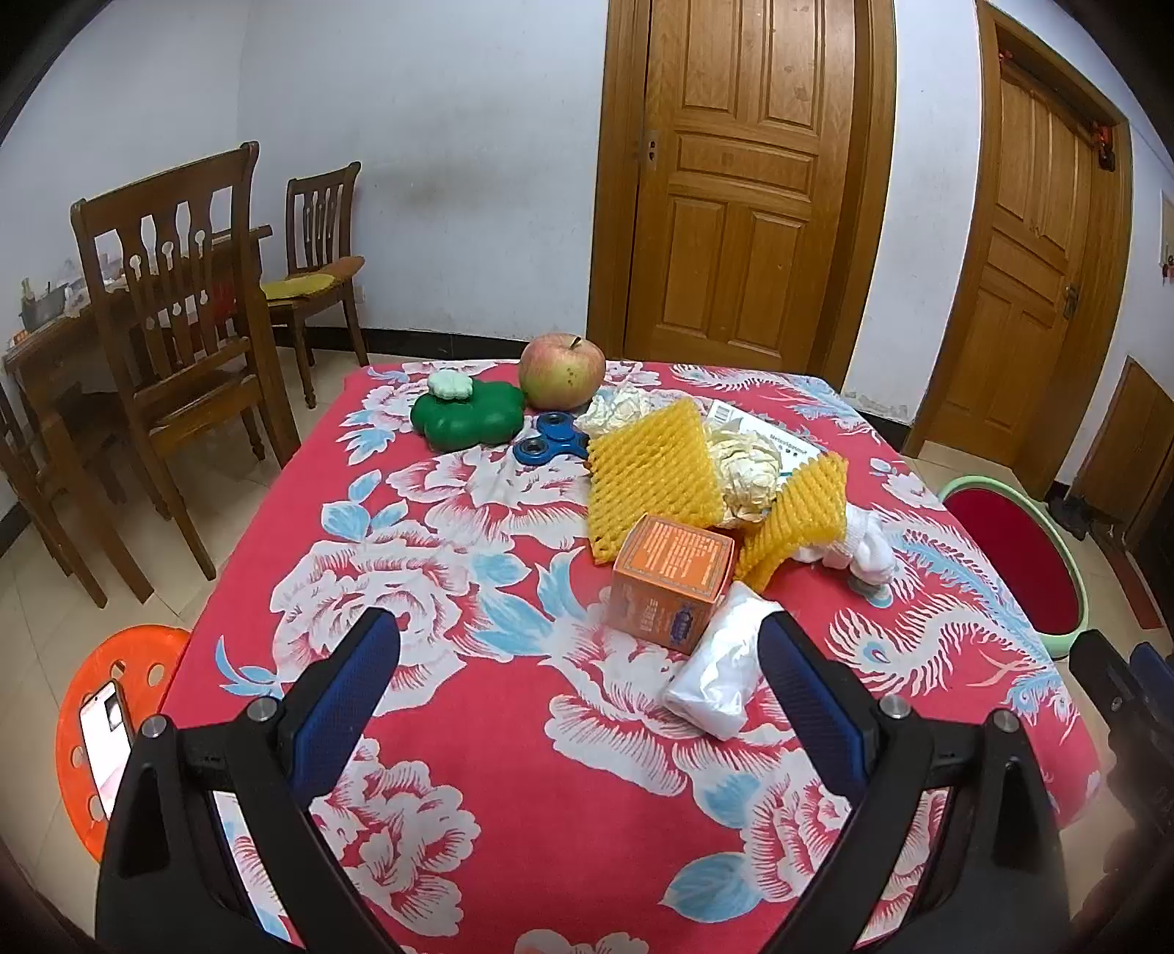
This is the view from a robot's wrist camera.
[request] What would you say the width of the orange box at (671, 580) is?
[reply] ~5.0 cm
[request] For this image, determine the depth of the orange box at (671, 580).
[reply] ~19.1 cm
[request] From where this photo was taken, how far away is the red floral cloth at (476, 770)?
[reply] ~15.7 cm
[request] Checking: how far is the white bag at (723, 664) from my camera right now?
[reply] ~17.5 cm
